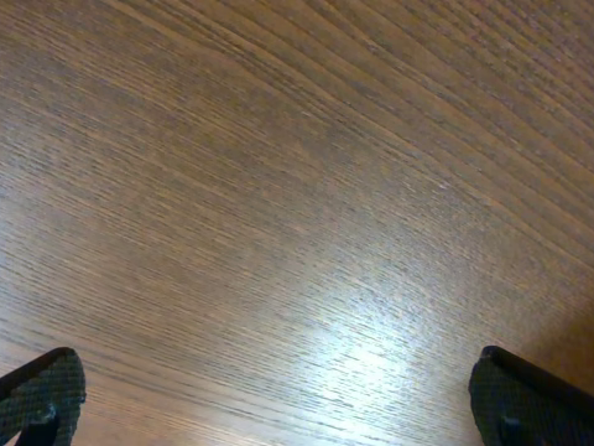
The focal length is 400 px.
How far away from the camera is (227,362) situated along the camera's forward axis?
20.2cm

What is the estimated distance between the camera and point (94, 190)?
156mm

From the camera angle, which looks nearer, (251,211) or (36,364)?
(36,364)

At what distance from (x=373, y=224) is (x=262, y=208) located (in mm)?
47

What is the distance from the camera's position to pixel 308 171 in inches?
6.27

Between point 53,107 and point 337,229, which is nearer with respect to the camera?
point 53,107

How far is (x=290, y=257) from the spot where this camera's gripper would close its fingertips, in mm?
84

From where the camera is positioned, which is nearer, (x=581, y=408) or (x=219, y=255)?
(x=581, y=408)

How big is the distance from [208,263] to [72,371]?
0.290 feet

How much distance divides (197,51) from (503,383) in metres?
0.131

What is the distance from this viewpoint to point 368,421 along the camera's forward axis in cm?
23.2

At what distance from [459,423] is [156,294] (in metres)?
0.191

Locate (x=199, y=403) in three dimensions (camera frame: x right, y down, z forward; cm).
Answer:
(-5.3, 9.7, 21.5)

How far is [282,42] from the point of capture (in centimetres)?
13.7

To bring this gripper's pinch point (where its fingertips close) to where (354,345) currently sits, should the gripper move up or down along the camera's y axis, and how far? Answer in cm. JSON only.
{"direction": "down", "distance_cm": 2.8}

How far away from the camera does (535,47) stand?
0.145m

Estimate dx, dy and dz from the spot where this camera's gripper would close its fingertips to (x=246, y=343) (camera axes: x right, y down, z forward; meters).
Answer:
(-0.021, 0.026, 0.103)

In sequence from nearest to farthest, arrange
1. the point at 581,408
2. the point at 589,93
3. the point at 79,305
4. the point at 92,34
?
1. the point at 581,408
2. the point at 92,34
3. the point at 589,93
4. the point at 79,305

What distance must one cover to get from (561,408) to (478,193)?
0.378ft

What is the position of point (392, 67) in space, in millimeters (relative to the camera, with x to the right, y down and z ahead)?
(34, -55, 144)

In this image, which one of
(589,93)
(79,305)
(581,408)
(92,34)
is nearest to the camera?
(581,408)

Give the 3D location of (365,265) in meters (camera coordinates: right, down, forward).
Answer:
(0.031, 0.019, 0.182)

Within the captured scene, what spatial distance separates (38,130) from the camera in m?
0.144

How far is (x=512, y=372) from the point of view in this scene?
3.16 inches

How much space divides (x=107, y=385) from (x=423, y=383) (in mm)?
169

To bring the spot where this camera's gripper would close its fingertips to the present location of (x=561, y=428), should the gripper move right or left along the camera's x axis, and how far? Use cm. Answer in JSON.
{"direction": "right", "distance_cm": 4.8}

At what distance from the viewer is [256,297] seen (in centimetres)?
18.5
